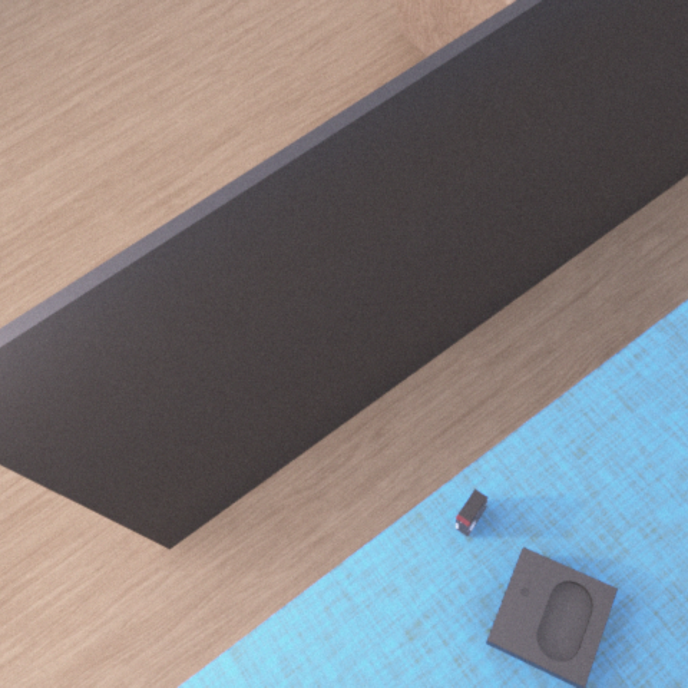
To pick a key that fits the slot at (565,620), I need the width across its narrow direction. about 40 millimetres
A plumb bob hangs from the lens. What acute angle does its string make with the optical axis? about 26°
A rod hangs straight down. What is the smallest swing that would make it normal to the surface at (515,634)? about 0°
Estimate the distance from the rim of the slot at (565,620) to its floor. about 10 millimetres
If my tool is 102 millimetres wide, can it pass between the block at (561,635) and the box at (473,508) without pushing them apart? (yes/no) no
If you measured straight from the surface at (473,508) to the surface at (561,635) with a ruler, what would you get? about 139 millimetres
